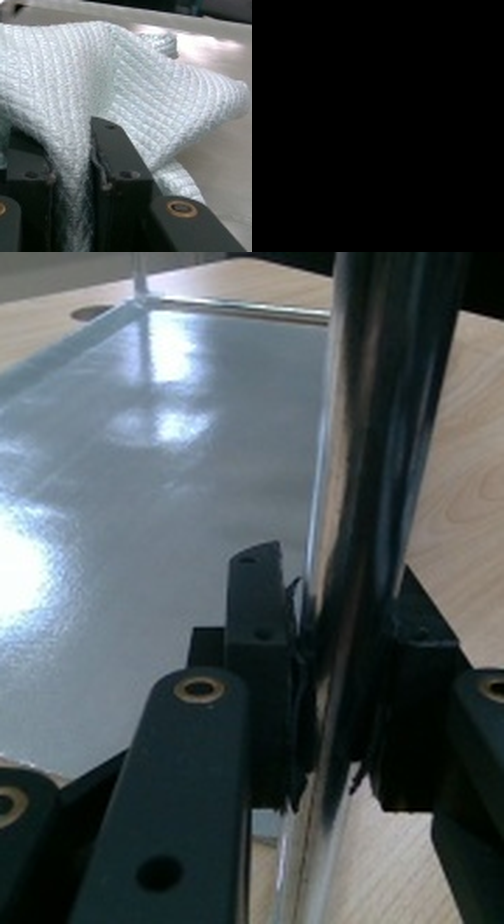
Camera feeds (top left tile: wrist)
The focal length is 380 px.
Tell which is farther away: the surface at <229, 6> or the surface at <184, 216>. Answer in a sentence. When the surface at <229, 6> and the surface at <184, 216> are compared by camera distance, the farther is the surface at <229, 6>.
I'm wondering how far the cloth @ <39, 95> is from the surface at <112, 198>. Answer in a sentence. Measured in 3D, the distance from the surface at <112, 198> to the cloth @ <39, 95> is 0.03 m.
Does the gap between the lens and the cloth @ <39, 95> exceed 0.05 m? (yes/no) yes
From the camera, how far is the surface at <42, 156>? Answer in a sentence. The depth at the surface at <42, 156> is 0.08 m.
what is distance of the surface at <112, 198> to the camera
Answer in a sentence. As far as I can tell, the surface at <112, 198> is 0.08 m from the camera.
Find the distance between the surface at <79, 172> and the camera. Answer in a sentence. The surface at <79, 172> sits 0.08 m from the camera.
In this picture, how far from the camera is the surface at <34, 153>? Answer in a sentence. The estimated depth of the surface at <34, 153> from the camera is 0.08 m.
